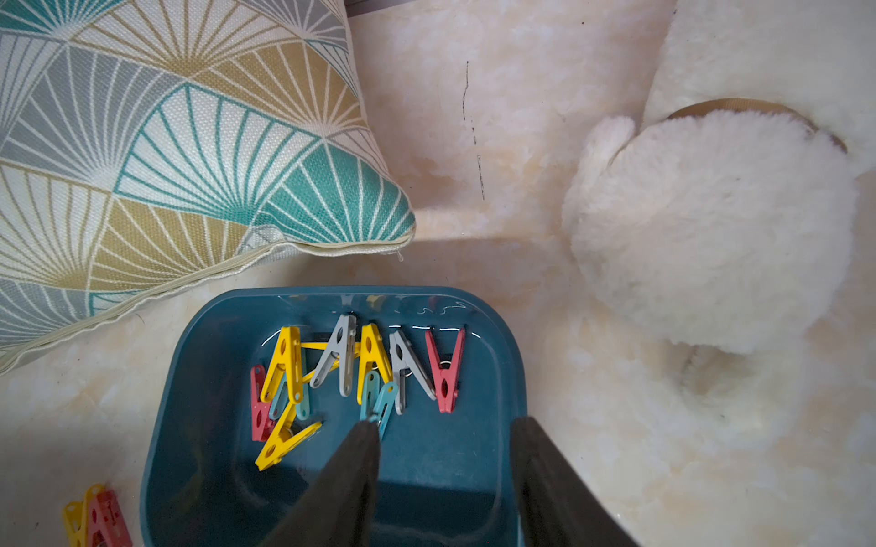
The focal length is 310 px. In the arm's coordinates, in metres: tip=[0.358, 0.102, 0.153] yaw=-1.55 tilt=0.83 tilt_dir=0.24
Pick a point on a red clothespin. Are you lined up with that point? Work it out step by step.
Red clothespin: at (263, 424)
Where the gripper would land, going straight down: (485, 411)
Error right in the picture ≈ -0.179 m
Error up in the picture ≈ -0.013 m
Picture right, in the arm's axes = (cos(yaw), sin(yaw)) = (cos(-1.55), sin(-1.55)) = (0.021, -1.000)
Picture up, in the arm's axes = (-sin(yaw), cos(yaw)) = (1.000, 0.021)
Move = error right × picture right + error up × picture up = -0.179 × (0.021, -1.000) + (-0.013) × (1.000, 0.021) = (-0.017, 0.179) m
Goal = tip + move = (0.358, 0.102) + (-0.017, 0.179) = (0.341, 0.281) m
Length of the move = √((-0.017)² + 0.179²) = 0.180 m
Lined up (within 0.02 m)? 0.180 ≥ 0.02, so no
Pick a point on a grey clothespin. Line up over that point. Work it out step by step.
Grey clothespin: at (406, 361)
Where the gripper would land, going straight down: (485, 411)
Error right in the picture ≈ -0.057 m
Error up in the picture ≈ 0.032 m
Picture right, in the arm's axes = (cos(yaw), sin(yaw)) = (cos(-1.55), sin(-1.55)) = (0.021, -1.000)
Picture up, in the arm's axes = (-sin(yaw), cos(yaw)) = (1.000, 0.021)
Move = error right × picture right + error up × picture up = -0.057 × (0.021, -1.000) + 0.032 × (1.000, 0.021) = (0.031, 0.058) m
Goal = tip + move = (0.358, 0.102) + (0.031, 0.058) = (0.389, 0.160) m
Length of the move = √(0.031² + 0.058²) = 0.066 m
Lined up to begin with (within 0.02 m)? 0.066 ≥ 0.02, so no
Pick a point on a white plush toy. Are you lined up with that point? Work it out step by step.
White plush toy: at (710, 206)
Where the gripper would land, going straight down: (485, 411)
Error right in the picture ≈ 0.111 m
Error up in the picture ≈ 0.086 m
Picture right, in the arm's axes = (cos(yaw), sin(yaw)) = (cos(-1.55), sin(-1.55)) = (0.021, -1.000)
Picture up, in the arm's axes = (-sin(yaw), cos(yaw)) = (1.000, 0.021)
Move = error right × picture right + error up × picture up = 0.111 × (0.021, -1.000) + 0.086 × (1.000, 0.021) = (0.088, -0.109) m
Goal = tip + move = (0.358, 0.102) + (0.088, -0.109) = (0.446, -0.007) m
Length of the move = √(0.088² + (-0.109)²) = 0.140 m
Lined up (within 0.02 m)? 0.140 ≥ 0.02, so no
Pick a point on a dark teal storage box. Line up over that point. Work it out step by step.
Dark teal storage box: at (208, 500)
Where the gripper would land, going straight down: (485, 411)
Error right in the picture ≈ -0.200 m
Error up in the picture ≈ -0.059 m
Picture right, in the arm's axes = (cos(yaw), sin(yaw)) = (cos(-1.55), sin(-1.55)) = (0.021, -1.000)
Picture up, in the arm's axes = (-sin(yaw), cos(yaw)) = (1.000, 0.021)
Move = error right × picture right + error up × picture up = -0.200 × (0.021, -1.000) + (-0.059) × (1.000, 0.021) = (-0.063, 0.199) m
Goal = tip + move = (0.358, 0.102) + (-0.063, 0.199) = (0.295, 0.301) m
Length of the move = √((-0.063)² + 0.199²) = 0.209 m
Lined up to begin with (within 0.02 m)? 0.209 ≥ 0.02, so no
